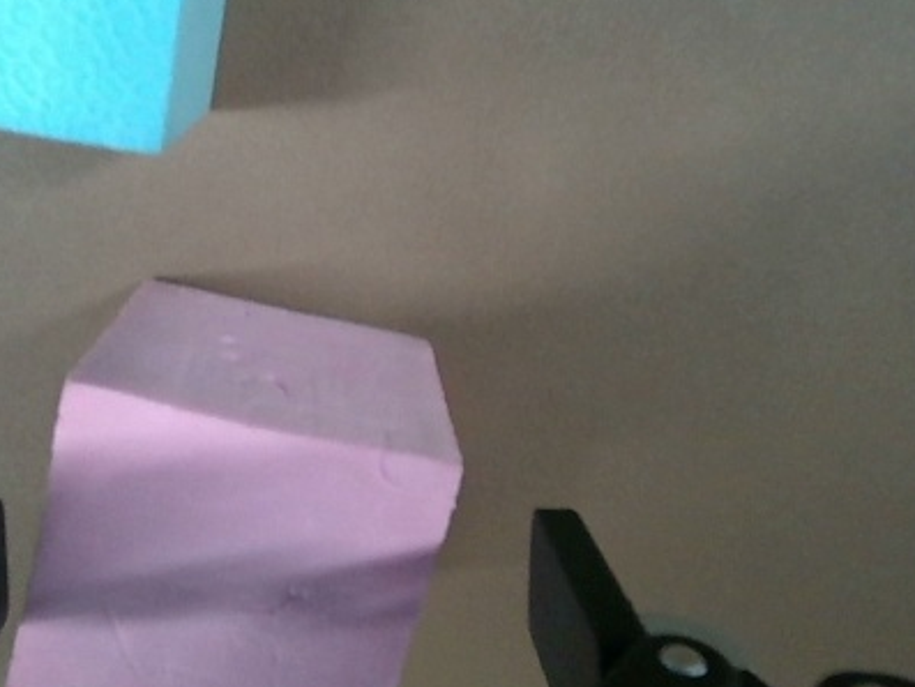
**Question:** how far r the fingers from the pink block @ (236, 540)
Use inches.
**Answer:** approx 1.0 in

